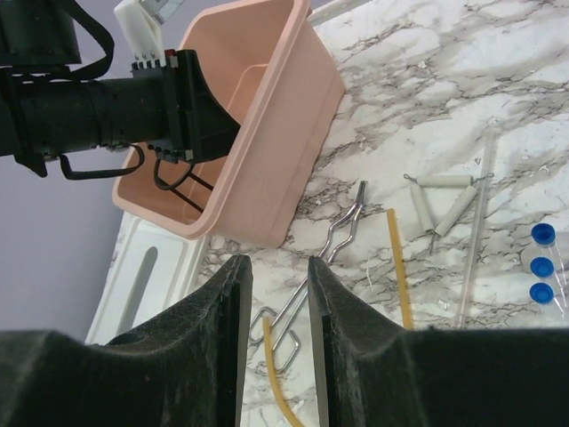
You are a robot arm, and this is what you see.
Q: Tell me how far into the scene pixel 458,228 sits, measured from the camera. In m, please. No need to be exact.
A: 0.37
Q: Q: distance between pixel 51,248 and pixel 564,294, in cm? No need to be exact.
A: 76
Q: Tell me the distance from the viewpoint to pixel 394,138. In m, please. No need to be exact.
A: 0.45
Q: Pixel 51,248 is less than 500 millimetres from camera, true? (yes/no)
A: no
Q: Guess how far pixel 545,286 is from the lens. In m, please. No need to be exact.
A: 0.24
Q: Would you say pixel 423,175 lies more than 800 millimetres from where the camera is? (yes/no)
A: no
